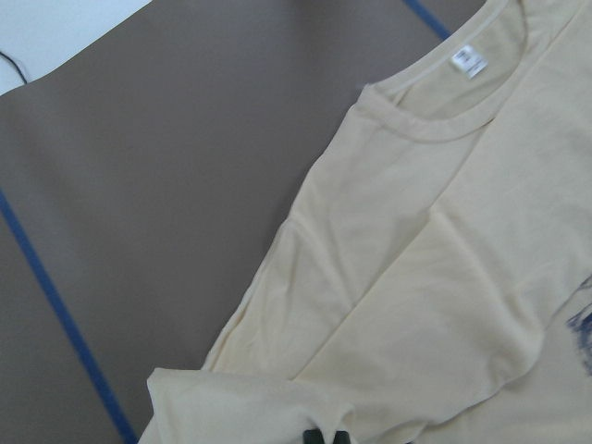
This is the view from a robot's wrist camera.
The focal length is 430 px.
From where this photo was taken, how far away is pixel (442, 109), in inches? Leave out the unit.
14
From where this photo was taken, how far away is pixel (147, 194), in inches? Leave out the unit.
15
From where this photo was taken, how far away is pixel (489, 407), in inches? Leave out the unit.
12
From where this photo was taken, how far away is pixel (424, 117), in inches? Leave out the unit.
14
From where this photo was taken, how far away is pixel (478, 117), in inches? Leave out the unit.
14
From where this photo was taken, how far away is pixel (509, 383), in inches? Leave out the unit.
12
